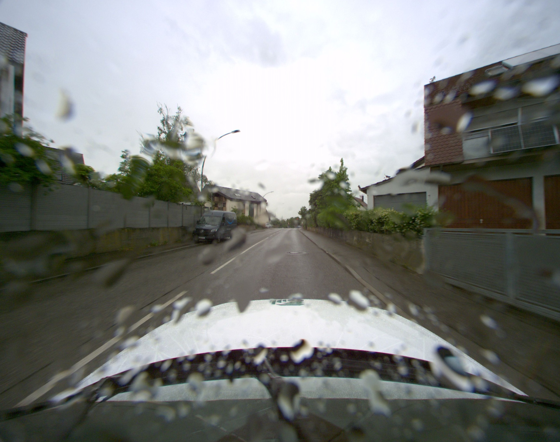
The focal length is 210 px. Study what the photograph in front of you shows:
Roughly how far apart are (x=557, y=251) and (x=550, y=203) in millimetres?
9791

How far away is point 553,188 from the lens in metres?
8.92

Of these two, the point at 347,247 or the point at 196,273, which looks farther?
the point at 347,247

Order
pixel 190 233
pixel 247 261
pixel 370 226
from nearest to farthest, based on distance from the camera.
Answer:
1. pixel 247 261
2. pixel 370 226
3. pixel 190 233

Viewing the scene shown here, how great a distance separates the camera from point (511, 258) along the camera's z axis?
11.5 feet

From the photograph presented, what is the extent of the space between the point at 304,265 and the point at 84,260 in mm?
8845

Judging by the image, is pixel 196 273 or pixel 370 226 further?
pixel 370 226

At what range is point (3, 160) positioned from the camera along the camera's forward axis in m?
5.61

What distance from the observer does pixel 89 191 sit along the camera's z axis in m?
9.03

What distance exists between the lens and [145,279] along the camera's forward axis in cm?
583

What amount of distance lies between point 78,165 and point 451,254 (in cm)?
1330

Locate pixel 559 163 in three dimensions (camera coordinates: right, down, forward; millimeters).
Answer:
(11557, -2346, 8773)

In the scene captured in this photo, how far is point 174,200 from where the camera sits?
15.2 metres

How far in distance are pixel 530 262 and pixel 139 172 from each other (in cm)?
1677

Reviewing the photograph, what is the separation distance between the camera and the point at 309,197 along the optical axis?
47.2 meters

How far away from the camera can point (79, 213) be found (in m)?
8.63

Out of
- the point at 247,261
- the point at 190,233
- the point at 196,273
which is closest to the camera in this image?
the point at 196,273

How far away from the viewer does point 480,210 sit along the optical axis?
33.5ft

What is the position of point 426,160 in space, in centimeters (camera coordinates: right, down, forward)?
(686, -281, 1009)

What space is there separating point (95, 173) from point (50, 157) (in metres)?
2.23

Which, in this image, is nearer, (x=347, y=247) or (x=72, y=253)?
(x=72, y=253)

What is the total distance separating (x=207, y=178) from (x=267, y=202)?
3816 cm

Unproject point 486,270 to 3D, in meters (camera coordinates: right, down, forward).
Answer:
(3.78, 0.94, 3.91)
